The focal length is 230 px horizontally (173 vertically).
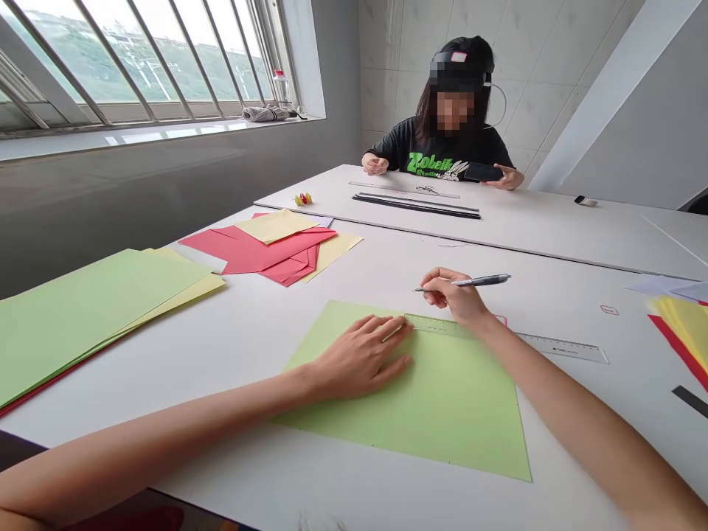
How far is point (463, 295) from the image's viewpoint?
28.0 centimetres

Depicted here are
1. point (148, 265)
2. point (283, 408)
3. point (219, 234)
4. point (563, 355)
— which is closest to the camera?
point (283, 408)

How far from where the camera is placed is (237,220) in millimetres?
660

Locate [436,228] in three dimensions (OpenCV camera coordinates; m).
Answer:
(0.216, -0.128, 0.581)

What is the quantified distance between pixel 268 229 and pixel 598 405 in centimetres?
67.8

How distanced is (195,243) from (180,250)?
35 mm

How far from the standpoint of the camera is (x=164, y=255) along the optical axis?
53.5cm

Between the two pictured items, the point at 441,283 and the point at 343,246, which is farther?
the point at 343,246

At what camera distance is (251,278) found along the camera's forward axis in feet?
1.54

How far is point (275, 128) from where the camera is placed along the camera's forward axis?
1138 millimetres

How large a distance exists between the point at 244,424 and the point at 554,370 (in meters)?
0.32

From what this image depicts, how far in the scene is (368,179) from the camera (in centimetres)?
89.9

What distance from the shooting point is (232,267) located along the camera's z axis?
0.50 meters

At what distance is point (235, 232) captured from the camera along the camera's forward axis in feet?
1.97

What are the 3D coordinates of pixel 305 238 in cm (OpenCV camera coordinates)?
(-10.5, -8.2, 56.5)

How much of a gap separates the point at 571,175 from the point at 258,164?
1.35 m

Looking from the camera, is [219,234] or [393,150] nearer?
[219,234]

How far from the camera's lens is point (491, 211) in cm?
66.9

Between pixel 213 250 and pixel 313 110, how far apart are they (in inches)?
48.13

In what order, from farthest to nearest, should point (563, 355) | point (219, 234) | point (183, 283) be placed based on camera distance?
point (219, 234) → point (183, 283) → point (563, 355)

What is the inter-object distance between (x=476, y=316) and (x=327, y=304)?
23.6cm

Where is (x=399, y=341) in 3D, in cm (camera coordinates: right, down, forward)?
(6.3, 13.9, 31.3)

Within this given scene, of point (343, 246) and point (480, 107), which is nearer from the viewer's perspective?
point (343, 246)
